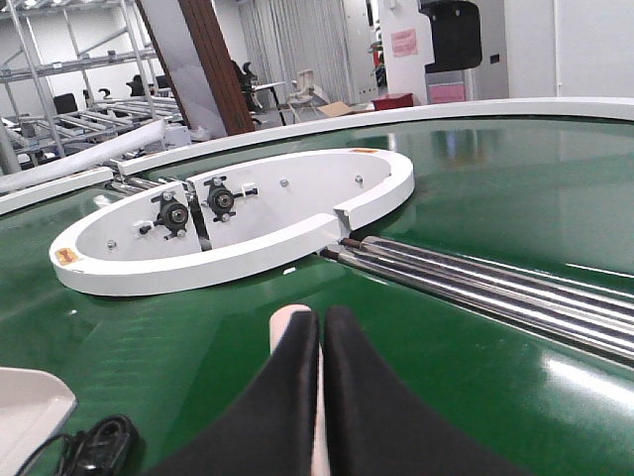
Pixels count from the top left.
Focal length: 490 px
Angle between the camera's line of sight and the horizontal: 21°
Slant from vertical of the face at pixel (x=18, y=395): 10°
